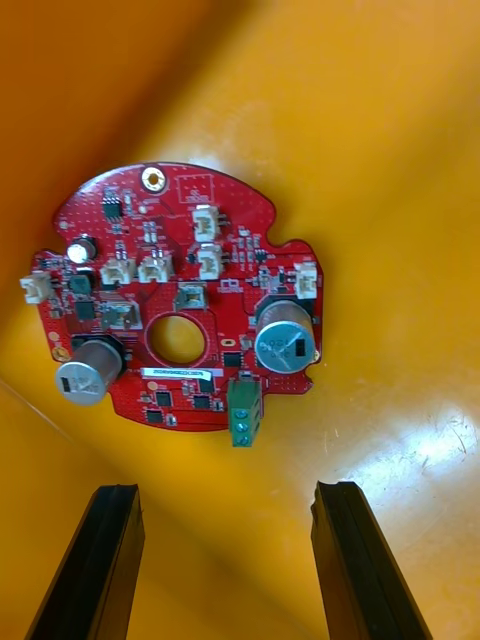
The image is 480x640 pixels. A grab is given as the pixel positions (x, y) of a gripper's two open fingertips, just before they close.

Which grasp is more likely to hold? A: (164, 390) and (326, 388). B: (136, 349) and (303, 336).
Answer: A

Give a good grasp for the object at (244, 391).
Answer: [[196, 402], [292, 407]]

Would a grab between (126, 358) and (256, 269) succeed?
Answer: No

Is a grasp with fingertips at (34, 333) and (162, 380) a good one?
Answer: Yes

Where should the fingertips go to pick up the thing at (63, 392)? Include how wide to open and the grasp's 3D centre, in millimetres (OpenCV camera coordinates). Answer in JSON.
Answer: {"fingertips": [[48, 327], [144, 397]], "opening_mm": 39, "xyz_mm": [-44, 17, 128]}

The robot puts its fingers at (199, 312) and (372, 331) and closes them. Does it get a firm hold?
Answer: Yes

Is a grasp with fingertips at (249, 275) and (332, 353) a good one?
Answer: Yes

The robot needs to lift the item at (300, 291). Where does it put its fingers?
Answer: [[220, 305], [352, 313]]

